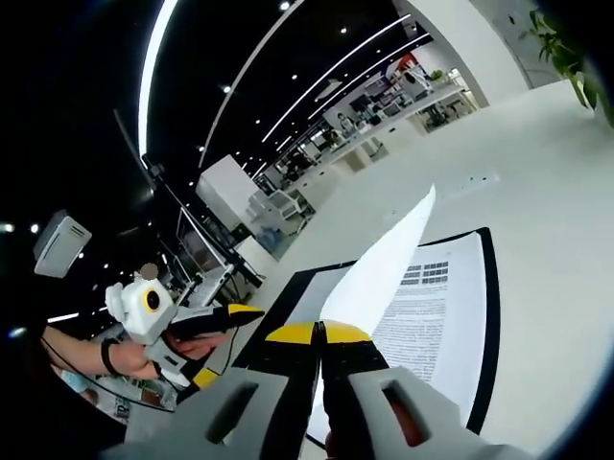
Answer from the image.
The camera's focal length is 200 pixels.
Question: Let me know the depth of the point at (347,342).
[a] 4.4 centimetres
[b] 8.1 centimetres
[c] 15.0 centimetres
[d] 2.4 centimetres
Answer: [b] 8.1 centimetres

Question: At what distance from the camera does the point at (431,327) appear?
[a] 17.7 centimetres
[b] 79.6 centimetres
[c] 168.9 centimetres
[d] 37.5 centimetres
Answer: [a] 17.7 centimetres

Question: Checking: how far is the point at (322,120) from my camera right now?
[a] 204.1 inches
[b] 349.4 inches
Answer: [a] 204.1 inches

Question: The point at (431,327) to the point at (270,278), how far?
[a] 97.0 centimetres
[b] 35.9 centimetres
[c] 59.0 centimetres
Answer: [c] 59.0 centimetres

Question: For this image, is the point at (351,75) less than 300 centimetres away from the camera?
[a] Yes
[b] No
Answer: [b] No

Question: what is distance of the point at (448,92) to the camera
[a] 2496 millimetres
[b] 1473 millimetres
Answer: [b] 1473 millimetres

